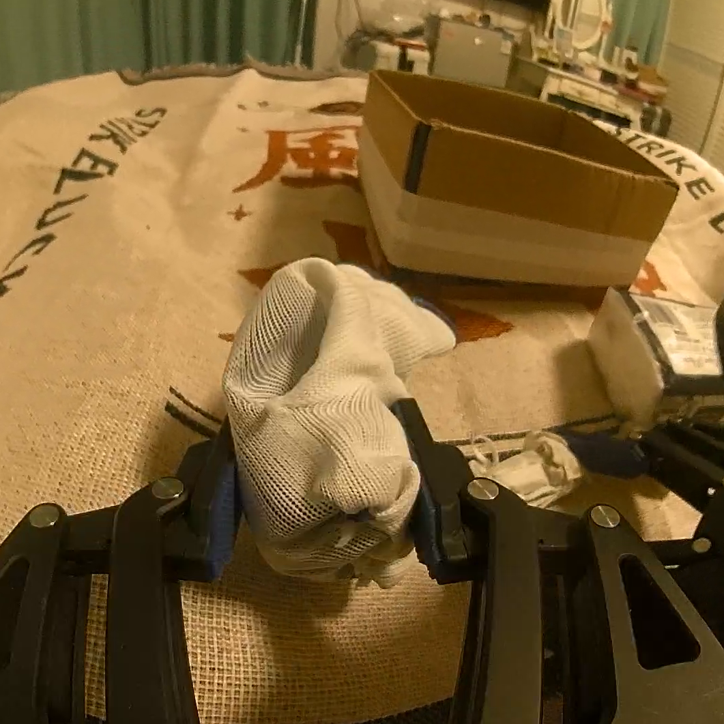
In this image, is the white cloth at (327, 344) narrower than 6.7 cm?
Yes.
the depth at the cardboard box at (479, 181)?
20.4 cm.
